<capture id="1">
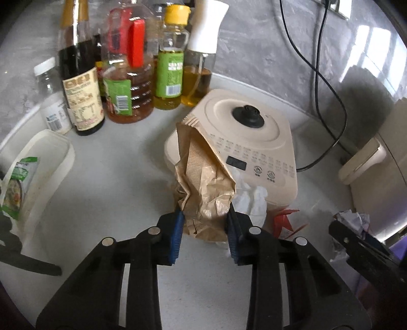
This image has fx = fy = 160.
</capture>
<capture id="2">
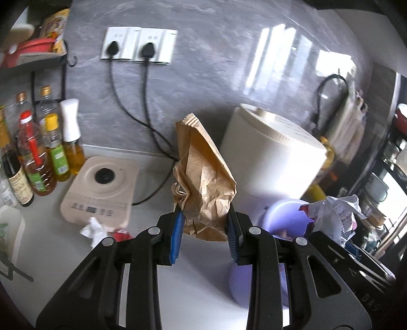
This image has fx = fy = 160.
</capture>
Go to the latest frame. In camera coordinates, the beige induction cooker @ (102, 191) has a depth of 30.6 cm.
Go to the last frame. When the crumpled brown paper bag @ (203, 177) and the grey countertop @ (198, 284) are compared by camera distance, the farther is the grey countertop.
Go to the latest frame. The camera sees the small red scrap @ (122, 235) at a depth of 25.1 cm.
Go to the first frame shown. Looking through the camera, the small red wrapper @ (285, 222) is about 15.7 cm away.
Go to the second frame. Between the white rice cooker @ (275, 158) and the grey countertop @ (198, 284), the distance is 26.1 cm.
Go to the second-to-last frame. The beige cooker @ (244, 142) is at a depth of 20.2 cm.
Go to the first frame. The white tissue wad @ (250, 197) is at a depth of 13.1 cm.
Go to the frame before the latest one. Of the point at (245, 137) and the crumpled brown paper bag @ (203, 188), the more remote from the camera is the point at (245, 137).
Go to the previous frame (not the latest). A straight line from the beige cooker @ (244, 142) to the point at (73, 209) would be 22.9 cm long.
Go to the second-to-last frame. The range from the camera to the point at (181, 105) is 28.3 cm.
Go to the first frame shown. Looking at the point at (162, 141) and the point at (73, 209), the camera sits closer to the point at (73, 209).
